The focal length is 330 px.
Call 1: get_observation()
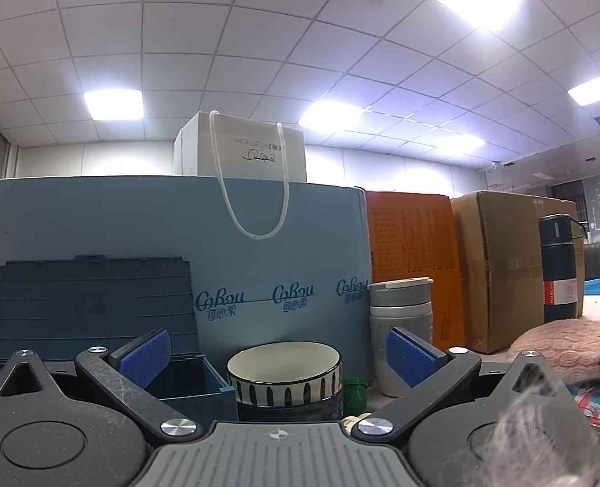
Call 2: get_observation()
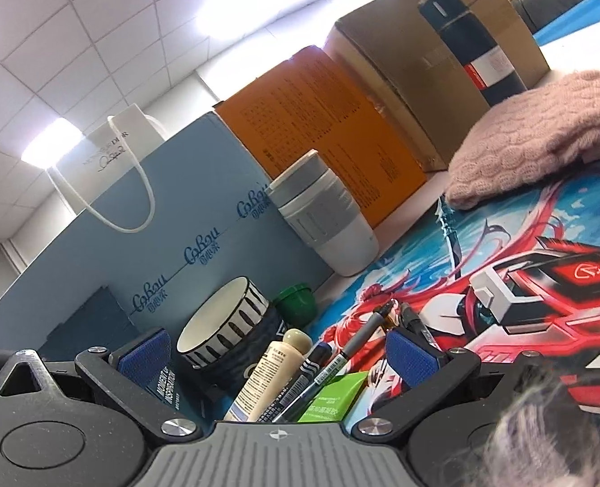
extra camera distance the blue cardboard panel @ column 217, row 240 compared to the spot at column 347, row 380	17.3 centimeters.
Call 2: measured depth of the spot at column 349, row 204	37.7 centimeters.
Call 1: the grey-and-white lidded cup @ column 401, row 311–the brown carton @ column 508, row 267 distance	28.3 centimeters.
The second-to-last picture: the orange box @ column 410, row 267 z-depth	50.6 centimeters.
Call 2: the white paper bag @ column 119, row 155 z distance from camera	38.3 centimeters.
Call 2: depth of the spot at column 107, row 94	265.8 centimeters.
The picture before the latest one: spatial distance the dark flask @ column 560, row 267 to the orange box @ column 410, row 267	26.2 centimeters.
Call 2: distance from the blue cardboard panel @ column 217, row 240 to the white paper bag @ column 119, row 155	17.8 centimeters.
